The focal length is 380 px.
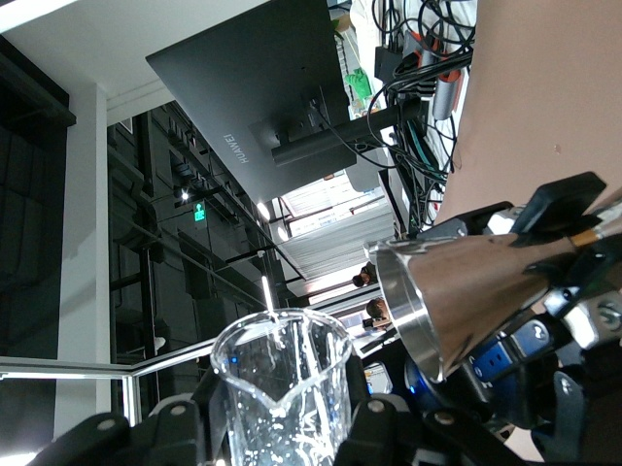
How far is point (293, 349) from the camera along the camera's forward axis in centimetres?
16.1

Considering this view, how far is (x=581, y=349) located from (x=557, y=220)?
0.05 m

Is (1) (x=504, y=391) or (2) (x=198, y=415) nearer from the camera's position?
(2) (x=198, y=415)

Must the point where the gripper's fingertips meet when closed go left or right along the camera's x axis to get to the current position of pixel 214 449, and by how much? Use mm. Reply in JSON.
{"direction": "left", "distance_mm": 22}

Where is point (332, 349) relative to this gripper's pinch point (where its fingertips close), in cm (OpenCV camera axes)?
(1.9, -1.3, -1.1)

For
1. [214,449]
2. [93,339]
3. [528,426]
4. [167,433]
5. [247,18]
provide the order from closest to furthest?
[167,433]
[214,449]
[528,426]
[247,18]
[93,339]

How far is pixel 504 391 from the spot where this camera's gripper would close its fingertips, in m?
0.10

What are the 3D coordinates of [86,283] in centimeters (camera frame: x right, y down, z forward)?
(-172.2, 37.5, 282.6)

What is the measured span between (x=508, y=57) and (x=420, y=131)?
1.482 ft

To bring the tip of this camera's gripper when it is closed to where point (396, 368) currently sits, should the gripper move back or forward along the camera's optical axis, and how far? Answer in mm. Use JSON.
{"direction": "forward", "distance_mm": 62}

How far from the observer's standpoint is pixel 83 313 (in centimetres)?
272.0

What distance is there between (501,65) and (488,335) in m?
0.39

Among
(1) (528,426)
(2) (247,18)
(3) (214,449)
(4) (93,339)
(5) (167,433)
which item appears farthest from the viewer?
(4) (93,339)

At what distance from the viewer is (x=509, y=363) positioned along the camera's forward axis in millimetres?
169

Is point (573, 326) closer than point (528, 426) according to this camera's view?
Yes

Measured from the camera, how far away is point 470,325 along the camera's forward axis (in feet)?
0.41

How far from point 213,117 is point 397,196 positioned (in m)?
0.64

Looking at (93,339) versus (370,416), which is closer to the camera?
(370,416)

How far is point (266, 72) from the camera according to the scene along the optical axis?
0.70 metres

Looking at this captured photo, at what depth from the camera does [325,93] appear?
790 mm

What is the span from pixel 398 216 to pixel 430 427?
118.9 cm

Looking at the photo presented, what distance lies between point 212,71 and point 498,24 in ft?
1.55

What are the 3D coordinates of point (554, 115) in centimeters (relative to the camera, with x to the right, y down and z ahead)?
(22.8, -11.3, 35.2)

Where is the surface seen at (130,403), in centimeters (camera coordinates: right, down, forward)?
(-65.0, 60.2, 132.7)

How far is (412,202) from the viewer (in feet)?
3.31

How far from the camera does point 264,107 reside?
770mm

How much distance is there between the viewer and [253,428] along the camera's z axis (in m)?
0.13
